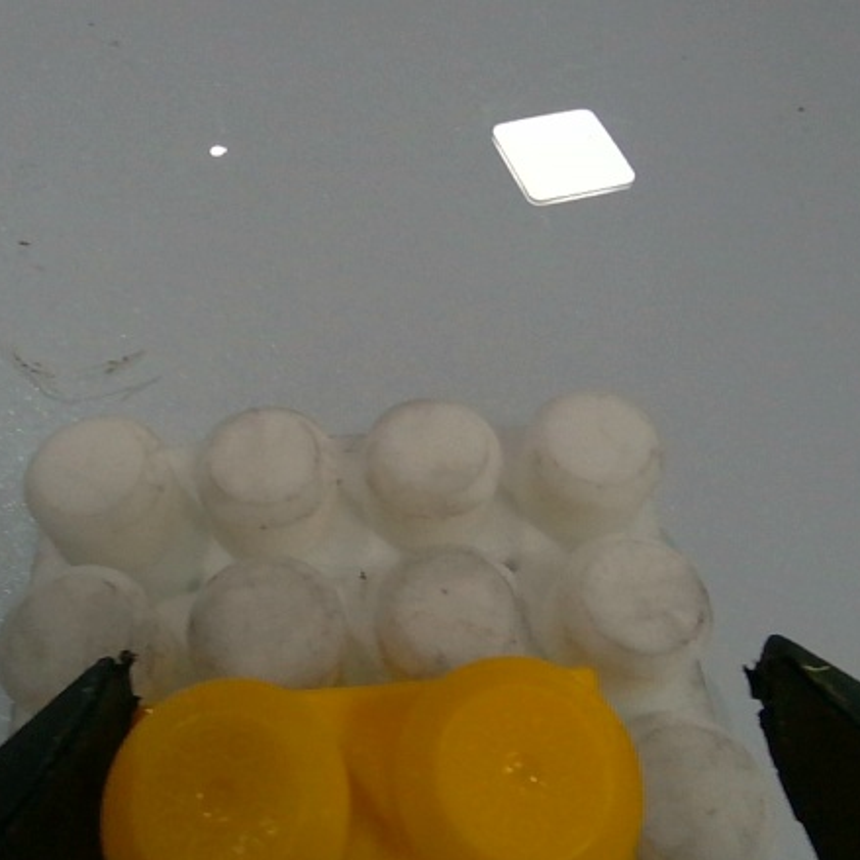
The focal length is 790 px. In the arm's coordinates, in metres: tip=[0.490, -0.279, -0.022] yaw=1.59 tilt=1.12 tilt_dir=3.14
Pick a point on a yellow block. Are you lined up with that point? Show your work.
Yellow block: at (373, 794)
Spot straight below the gripper: (403, 695)
Offset right in the image ≈ -0.007 m
Offset up in the image ≈ -0.021 m
Image right, in the arm's axes = (cos(yaw), sin(yaw)) = (cos(1.59), sin(1.59)) = (-0.019, 1.000)
Image up, in the arm's axes = (-sin(yaw), cos(yaw)) = (-1.000, -0.019)
Move = offset right × image right + offset up × image up = -0.007 × (-0.019, 1.000) + (-0.021) × (-1.000, -0.019) = (0.021, -0.007) m
New position = tip + move = (0.490, -0.279) + (0.021, -0.007) = (0.511, -0.286) m
Distance to move = √(0.021² + (-0.007)²) = 0.022 m
Lined up (within 0.02 m)? 0.022 ≥ 0.02, so no
